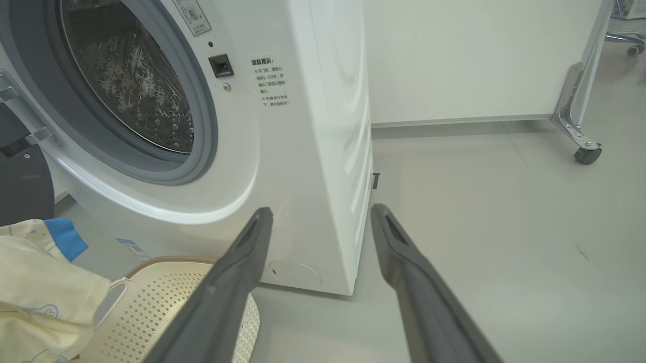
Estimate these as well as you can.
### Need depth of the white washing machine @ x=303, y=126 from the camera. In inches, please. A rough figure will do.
10 inches

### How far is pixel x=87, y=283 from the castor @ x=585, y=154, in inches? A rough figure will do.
41 inches

